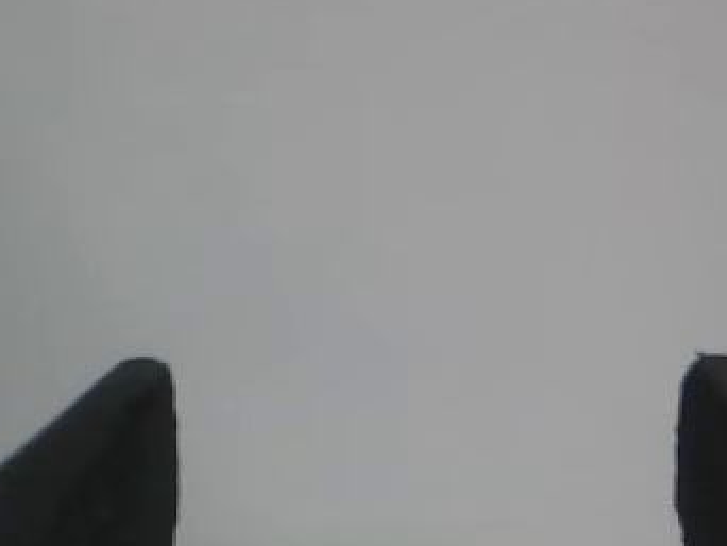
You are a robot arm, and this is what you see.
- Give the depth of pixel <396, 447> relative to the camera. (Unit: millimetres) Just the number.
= 633
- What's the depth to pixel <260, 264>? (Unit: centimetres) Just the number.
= 59.6
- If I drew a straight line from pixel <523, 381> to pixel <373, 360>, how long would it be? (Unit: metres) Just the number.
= 0.088
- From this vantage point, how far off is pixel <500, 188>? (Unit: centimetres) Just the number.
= 56.8
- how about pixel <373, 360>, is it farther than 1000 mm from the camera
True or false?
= false
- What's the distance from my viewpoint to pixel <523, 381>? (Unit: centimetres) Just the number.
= 61.1
